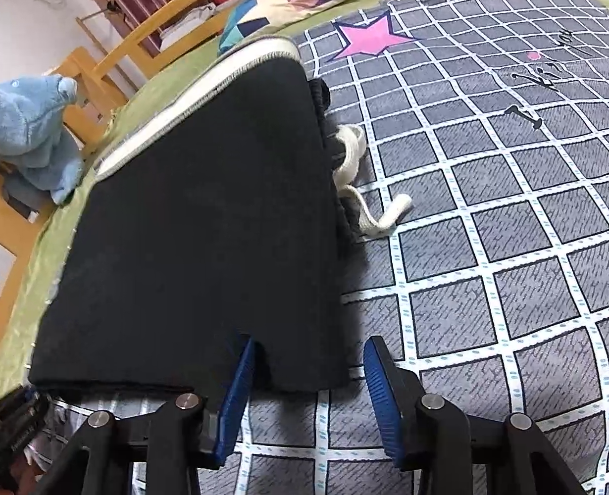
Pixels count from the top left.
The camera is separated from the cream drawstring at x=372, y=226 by 0.164 metres.
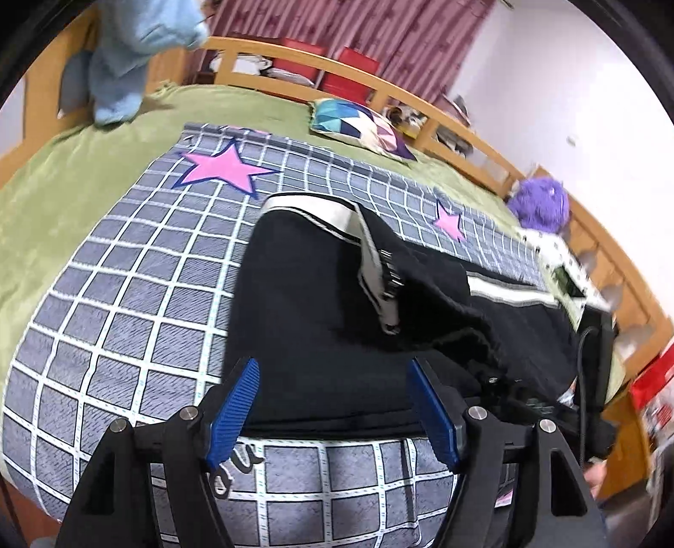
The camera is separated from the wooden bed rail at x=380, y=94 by 0.916 metres.
